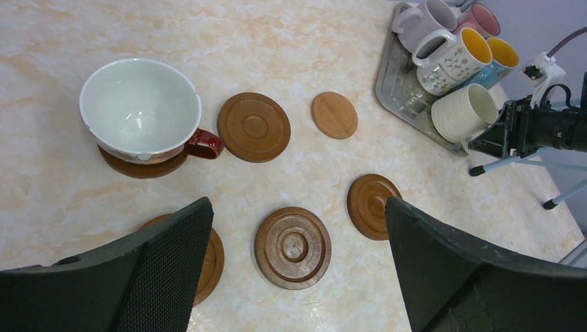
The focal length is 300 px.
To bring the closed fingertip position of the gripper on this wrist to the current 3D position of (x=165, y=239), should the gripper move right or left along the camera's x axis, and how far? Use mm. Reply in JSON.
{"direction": "left", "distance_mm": 43}

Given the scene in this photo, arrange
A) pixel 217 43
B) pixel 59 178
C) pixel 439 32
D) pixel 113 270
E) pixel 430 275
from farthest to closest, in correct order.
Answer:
pixel 439 32
pixel 217 43
pixel 59 178
pixel 430 275
pixel 113 270

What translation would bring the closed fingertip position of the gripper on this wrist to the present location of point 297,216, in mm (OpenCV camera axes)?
(-2, 51, 271)

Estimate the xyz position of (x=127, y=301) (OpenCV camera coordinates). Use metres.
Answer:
(-0.043, 0.034, 0.075)

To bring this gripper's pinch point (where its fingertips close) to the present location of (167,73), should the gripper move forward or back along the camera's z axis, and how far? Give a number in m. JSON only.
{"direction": "forward", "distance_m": 0.182}

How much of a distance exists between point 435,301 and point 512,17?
3.202 ft

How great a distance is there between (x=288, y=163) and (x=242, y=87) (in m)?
0.139

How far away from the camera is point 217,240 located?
0.364 metres

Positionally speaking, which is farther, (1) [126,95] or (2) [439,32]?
(2) [439,32]

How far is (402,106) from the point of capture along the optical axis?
609 millimetres

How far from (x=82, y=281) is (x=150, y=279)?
0.095ft

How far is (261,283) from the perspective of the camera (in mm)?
379

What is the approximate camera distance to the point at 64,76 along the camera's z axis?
36.3 centimetres

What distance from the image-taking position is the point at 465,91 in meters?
0.574

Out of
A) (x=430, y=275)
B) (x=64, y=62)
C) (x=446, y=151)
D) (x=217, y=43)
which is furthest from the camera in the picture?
(x=446, y=151)

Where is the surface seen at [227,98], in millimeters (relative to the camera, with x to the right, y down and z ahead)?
(-106, -101, 447)

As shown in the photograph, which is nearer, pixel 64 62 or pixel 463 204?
pixel 64 62

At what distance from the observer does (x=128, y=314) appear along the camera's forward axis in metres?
0.076

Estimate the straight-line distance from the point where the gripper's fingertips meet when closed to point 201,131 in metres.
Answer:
0.216

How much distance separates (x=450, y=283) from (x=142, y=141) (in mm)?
368

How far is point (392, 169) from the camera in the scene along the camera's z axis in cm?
54.1

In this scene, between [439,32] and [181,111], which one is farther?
[439,32]

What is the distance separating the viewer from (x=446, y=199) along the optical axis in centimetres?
57.2

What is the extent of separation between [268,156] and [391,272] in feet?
0.861

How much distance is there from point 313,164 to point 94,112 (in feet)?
0.958

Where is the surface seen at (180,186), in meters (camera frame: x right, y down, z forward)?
(-0.149, 0.026, 0.377)

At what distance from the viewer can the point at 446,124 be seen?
0.606m
